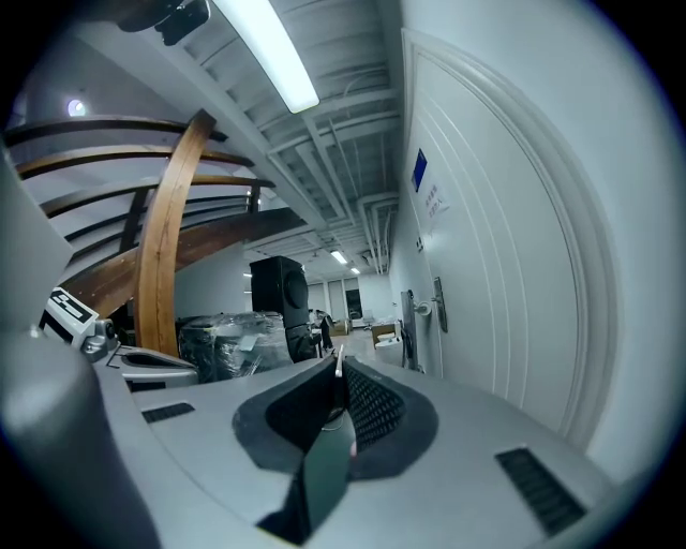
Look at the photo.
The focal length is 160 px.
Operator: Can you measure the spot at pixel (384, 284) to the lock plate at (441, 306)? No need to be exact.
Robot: Roughly 366 cm in a straight line.
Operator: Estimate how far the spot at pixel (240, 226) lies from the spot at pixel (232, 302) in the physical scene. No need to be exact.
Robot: My estimate is 170 cm.
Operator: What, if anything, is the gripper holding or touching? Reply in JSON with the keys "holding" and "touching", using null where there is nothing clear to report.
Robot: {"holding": null, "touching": null}
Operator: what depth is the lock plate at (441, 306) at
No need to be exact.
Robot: The lock plate at (441, 306) sits about 90 cm away.
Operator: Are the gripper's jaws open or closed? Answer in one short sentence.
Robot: The gripper looks closed or nearly closed, with its finger tips close together.
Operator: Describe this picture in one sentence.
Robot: A fisheye view over a gripper shows an indoor room with a closed white door on the right, curved wooden beams on the left, and a black speaker-like box and plastic-wrapped items further back.
